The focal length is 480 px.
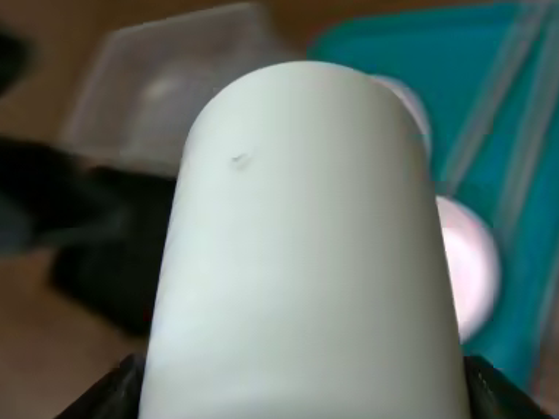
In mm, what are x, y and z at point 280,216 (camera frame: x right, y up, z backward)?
(0, -1, -88)

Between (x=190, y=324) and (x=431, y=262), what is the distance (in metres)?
0.048

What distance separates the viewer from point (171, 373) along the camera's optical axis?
79mm

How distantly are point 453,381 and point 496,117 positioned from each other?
0.371m

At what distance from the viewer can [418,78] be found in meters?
0.461

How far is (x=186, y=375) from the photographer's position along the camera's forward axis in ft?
0.251

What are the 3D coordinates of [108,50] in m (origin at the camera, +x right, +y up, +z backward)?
(-0.243, 0.228, -0.686)

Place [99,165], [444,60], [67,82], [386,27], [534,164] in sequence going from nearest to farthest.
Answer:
[534,164] < [444,60] < [386,27] < [99,165] < [67,82]

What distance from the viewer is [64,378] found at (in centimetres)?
65.0

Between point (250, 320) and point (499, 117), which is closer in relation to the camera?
point (250, 320)

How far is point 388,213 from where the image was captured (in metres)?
0.092

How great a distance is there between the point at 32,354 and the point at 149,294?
0.270 m

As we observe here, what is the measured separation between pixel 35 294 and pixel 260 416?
821 millimetres

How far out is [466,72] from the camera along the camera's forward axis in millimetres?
429

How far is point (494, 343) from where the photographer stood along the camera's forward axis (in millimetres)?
335

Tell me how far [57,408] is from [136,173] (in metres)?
0.334

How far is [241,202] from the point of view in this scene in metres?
0.092

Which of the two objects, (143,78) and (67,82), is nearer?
(143,78)

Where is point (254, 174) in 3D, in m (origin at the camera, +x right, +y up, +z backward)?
(-0.005, 0.007, -0.095)

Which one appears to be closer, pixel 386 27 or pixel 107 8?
pixel 386 27

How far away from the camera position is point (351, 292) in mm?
80

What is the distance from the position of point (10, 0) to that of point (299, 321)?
1058mm

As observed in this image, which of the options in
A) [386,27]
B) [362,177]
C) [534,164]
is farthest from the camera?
[386,27]
